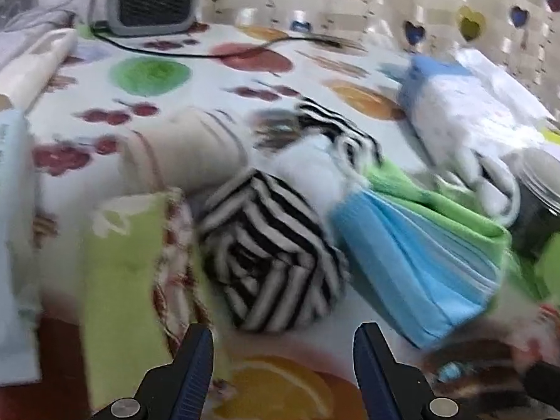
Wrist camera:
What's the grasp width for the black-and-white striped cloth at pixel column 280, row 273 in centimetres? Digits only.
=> 5.6
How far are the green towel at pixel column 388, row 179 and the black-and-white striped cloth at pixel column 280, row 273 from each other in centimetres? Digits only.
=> 8.2
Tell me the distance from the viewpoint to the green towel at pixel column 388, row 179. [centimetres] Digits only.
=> 20.4
